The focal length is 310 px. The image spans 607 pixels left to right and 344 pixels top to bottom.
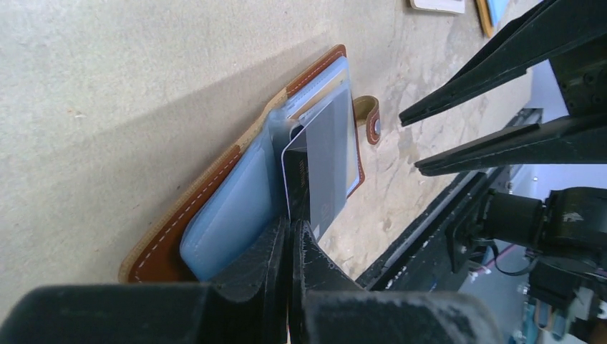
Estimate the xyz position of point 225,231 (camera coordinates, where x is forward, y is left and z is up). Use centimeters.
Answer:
(11.7, 3.1, -2.2)

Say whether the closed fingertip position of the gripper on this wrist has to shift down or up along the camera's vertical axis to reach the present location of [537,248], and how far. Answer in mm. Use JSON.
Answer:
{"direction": "down", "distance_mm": 59}

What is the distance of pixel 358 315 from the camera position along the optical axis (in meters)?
0.03

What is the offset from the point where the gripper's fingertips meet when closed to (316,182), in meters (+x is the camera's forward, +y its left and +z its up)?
(0.006, -0.012, 0.020)

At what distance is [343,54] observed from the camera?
180mm

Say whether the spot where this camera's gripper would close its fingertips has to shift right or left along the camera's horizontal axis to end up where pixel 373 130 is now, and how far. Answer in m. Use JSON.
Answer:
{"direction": "right", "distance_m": 0.052}

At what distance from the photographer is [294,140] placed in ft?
0.43

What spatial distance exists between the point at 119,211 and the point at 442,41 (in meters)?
0.30

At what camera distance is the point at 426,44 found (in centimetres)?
27.1

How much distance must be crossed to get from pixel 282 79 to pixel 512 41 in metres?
0.11

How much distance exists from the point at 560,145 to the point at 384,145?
0.459ft

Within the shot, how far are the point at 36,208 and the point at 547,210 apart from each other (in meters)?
0.45

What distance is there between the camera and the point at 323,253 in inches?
3.83

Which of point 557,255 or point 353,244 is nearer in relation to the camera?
point 353,244

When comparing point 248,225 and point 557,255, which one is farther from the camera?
point 557,255

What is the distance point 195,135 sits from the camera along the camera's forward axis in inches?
5.68

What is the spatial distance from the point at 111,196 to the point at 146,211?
0.051 ft

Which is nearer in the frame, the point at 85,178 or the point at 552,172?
the point at 85,178

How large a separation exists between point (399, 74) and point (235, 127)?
0.16 m

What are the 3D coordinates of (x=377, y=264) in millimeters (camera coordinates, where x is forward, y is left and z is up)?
(277, -63, -81)

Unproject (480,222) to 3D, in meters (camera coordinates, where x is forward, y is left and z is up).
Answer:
(0.394, -0.222, -0.061)

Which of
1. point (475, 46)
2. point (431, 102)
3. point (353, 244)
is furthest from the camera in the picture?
point (475, 46)

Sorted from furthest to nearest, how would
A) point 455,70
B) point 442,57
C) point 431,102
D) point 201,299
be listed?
1. point 455,70
2. point 442,57
3. point 431,102
4. point 201,299

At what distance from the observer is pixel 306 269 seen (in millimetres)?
85

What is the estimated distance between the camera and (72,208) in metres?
0.12

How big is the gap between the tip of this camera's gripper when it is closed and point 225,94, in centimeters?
7.2

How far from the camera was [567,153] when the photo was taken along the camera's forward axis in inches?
4.58
